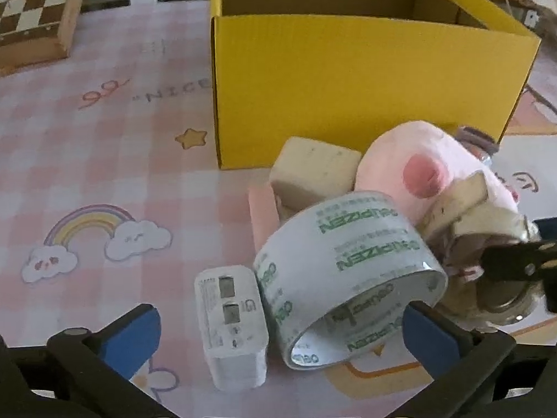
Prompt: Scanning sideways across the image, starting from which edge, right or left, would the pink plush pig turn up sooner?
A) left
B) right
Response: B

Prompt: With only the camera's flash lighting them and equally reflective surfaces, which should I tell someone will look dimmer, the white charger or the cream block located at x=316, y=170?
A) the white charger
B) the cream block
Response: B

Prompt: If the white charger tows the cream block located at x=316, y=170 behind it, which way is the pair heading in the image, left or right?
A) right
B) left
Response: B

Prompt: Suppose the picture is mirrored top-to-bottom. Is the pink plush pig then to the left or right of the cream block located at x=316, y=170?
A) right
B) left
Response: A

Prompt: Viewing this photo on a small screen that starts at the top and scrolls down, which of the cream block located at x=316, y=170 or the white charger comes into view last?
A) the white charger
B) the cream block
Response: A

Prompt: If you rotated this photo by 180 degrees, would the white charger be the lower of the two, compared with the pink plush pig?
A) yes
B) no
Response: B

